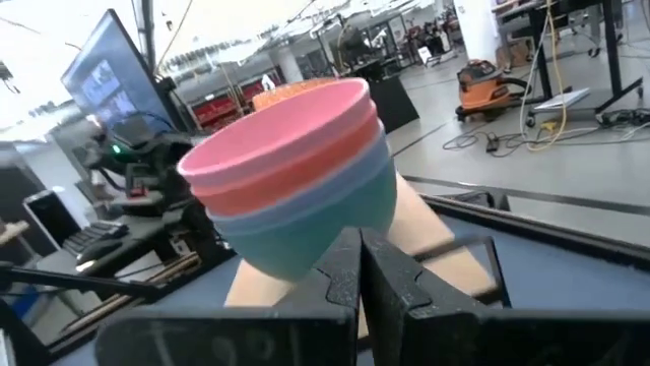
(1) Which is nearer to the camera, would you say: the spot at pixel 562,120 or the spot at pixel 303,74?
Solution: Should be the spot at pixel 562,120.
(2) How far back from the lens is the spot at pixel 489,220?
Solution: Roughly 0.51 meters from the viewpoint.
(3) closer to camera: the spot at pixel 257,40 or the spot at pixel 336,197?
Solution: The nearer one is the spot at pixel 336,197.
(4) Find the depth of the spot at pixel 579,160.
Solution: Somewhere near 2.45 meters.
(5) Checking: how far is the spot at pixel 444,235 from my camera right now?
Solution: It's 0.26 meters away.
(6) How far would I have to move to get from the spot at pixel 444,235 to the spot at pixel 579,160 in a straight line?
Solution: Looks like 2.84 meters.
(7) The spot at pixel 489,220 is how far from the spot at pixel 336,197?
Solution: Best guess: 0.39 meters.
